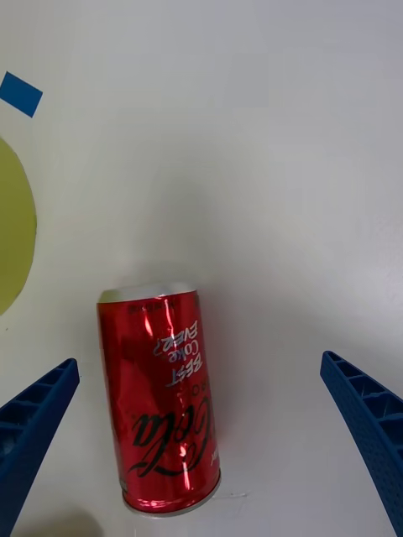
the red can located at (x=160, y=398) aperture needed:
48 millimetres.
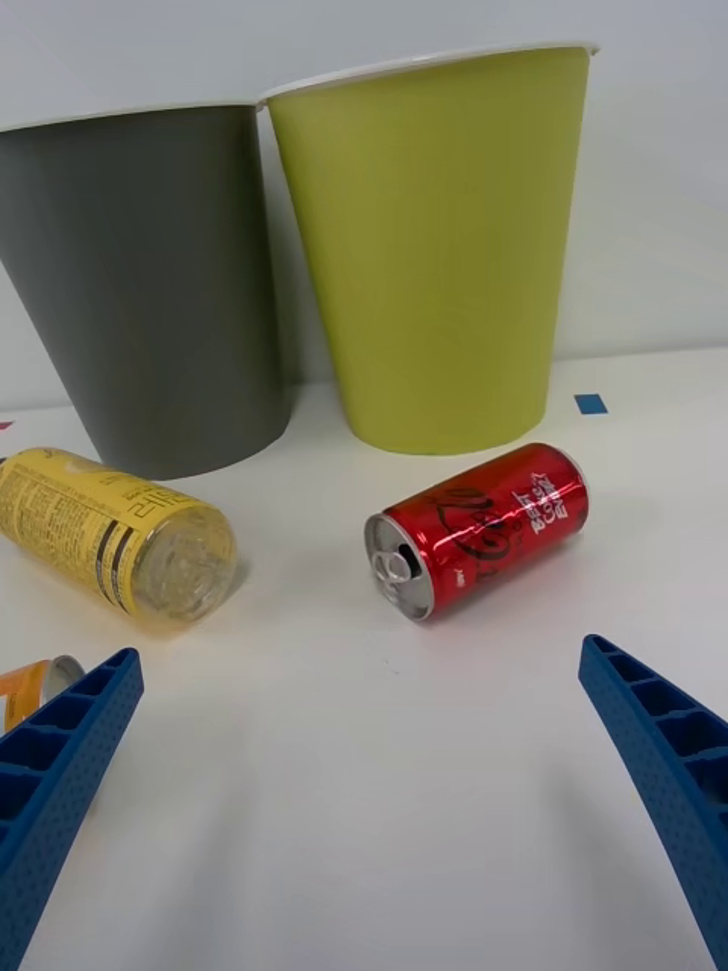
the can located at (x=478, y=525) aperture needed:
50 millimetres.
